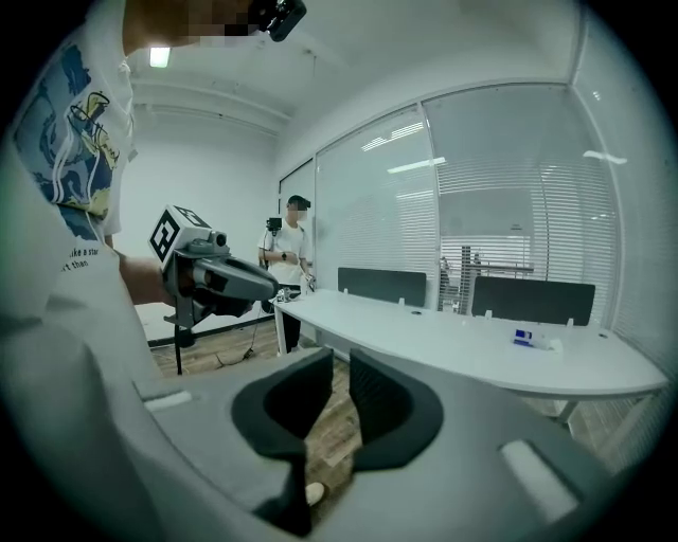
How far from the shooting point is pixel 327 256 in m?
1.61

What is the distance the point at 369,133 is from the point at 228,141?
224.7 centimetres

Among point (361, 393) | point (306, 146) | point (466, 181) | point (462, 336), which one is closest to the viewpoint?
point (361, 393)

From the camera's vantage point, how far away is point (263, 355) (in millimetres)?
1609

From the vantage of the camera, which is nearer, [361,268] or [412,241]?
[412,241]

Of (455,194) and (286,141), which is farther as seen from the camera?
(286,141)

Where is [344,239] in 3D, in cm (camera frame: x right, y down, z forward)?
(4.6, -26.7, 144.4)

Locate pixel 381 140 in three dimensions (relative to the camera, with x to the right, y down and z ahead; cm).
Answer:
(35.1, -107.6, 110.3)

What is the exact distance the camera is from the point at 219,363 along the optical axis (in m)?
1.35

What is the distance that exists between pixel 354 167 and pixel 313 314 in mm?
1293

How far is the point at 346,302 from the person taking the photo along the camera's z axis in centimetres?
121.3

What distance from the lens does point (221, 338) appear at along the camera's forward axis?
1.86m

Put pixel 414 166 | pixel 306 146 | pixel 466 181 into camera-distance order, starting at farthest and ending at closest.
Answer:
1. pixel 306 146
2. pixel 414 166
3. pixel 466 181

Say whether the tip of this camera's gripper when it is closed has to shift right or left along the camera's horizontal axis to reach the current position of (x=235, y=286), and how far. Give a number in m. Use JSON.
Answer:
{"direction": "left", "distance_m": 0.117}

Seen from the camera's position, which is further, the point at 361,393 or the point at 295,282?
the point at 295,282

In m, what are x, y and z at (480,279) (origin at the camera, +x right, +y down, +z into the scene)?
(0.799, 0.063, 0.737)

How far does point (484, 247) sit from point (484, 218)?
16.8 centimetres

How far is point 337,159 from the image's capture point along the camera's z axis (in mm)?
1440

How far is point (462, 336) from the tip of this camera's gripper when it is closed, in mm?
800

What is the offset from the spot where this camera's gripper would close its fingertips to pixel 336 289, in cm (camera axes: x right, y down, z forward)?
(-2.7, 14.9, 145.2)

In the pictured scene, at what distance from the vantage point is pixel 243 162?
79.52 inches

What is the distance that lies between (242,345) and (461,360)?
7.319 feet

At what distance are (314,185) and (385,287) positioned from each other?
4.390 feet

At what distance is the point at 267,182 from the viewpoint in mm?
2322

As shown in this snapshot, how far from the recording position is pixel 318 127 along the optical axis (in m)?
1.61

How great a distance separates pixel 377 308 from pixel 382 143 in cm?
130.9

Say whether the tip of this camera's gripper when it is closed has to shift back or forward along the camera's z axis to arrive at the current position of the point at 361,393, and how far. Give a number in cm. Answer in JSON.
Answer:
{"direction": "back", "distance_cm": 1.9}
